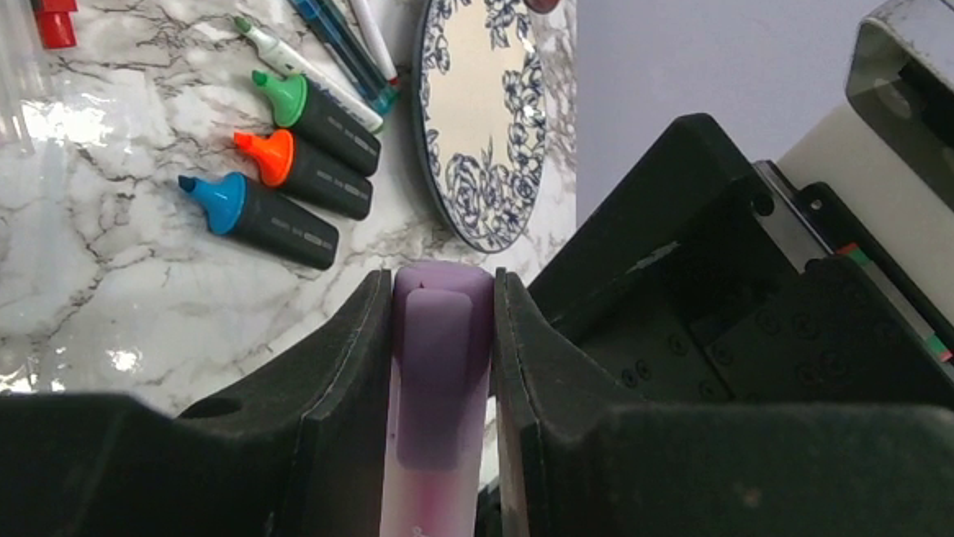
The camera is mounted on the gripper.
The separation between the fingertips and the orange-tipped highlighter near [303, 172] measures 7 inches.
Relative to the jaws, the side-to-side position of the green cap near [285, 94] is 3 inches to the left.
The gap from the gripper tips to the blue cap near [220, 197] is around 6 inches.
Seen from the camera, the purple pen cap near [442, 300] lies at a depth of 5 inches.
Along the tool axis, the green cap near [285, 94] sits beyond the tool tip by 6 inches.
